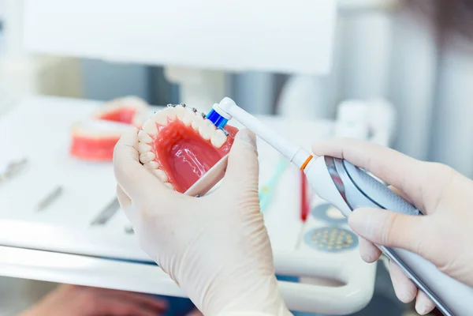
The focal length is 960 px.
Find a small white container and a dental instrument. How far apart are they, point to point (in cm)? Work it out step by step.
Small white container: pixel (352, 119), depth ≈ 104.8 cm
Dental instrument: pixel (304, 197), depth ≈ 92.5 cm
Gap in the image plane ≈ 10.1 cm
Depth gap = 104.8 - 92.5 = 12.3 cm
Distance = sqrt(gap in the image plane^2 + depth gap^2) = sqrt(10.1^2 + 12.3^2) = 15.9 cm
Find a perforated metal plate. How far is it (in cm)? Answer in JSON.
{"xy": [331, 239], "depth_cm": 87.2}
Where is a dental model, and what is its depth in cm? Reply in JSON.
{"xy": [184, 148], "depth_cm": 77.3}
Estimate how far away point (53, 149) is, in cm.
105.2
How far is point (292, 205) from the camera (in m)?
0.938
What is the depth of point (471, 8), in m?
1.178
